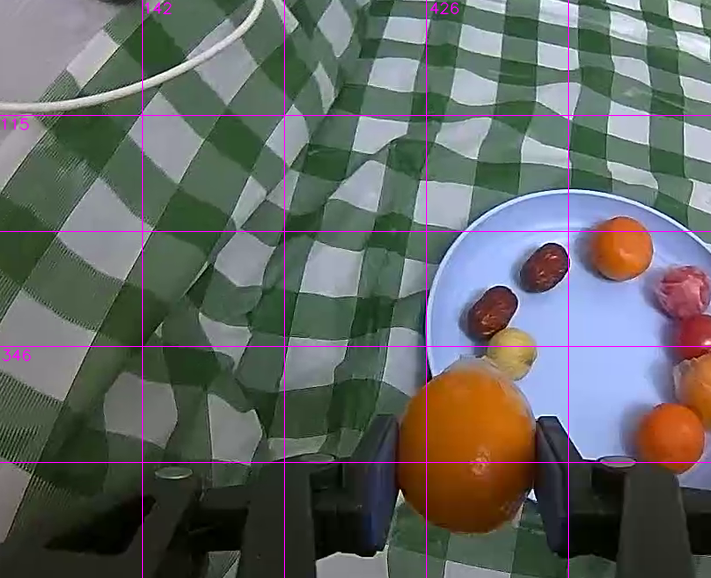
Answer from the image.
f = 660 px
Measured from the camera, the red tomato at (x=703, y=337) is 12.7 inches away.
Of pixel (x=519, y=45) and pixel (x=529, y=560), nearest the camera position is pixel (x=529, y=560).
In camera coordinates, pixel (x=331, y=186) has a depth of 15.6 inches.
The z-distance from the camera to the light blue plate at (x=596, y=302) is 14.0 inches.
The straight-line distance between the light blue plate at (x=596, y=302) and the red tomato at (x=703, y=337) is 2.6 inches.
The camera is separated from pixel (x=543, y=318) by 13.7 inches.
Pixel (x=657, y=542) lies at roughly 2.8 inches from the camera.
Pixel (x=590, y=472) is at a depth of 4.1 inches.
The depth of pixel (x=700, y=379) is 11.9 inches.
